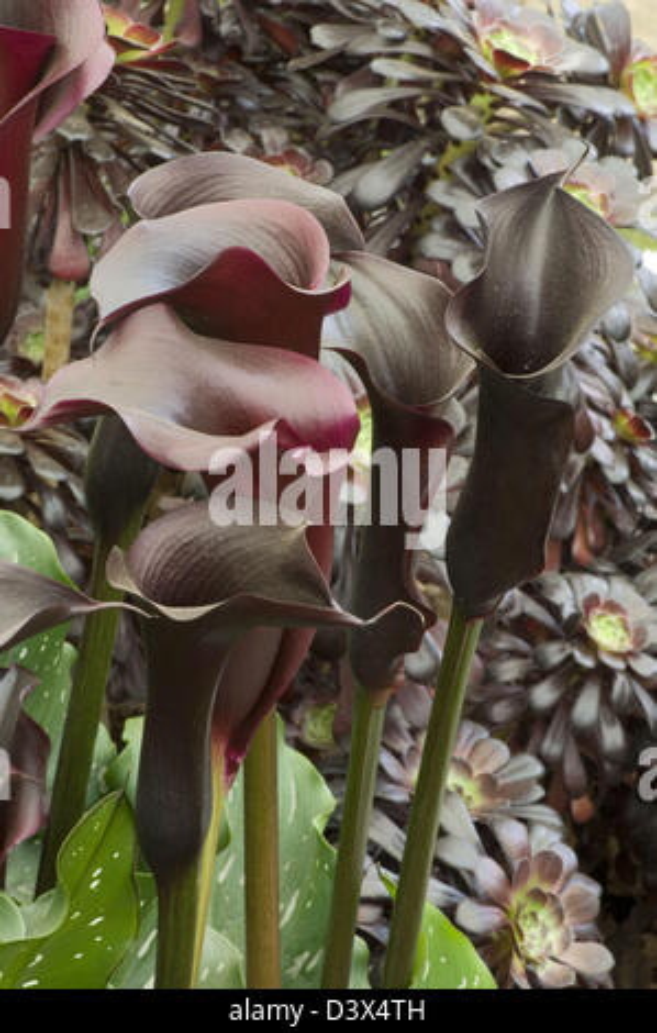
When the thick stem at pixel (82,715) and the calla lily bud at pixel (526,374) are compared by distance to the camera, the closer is the calla lily bud.
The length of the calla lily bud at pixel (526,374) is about 0.107m.
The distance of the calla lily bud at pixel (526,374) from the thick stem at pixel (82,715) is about 0.164m.
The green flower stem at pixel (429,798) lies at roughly 0.546m from the camera.
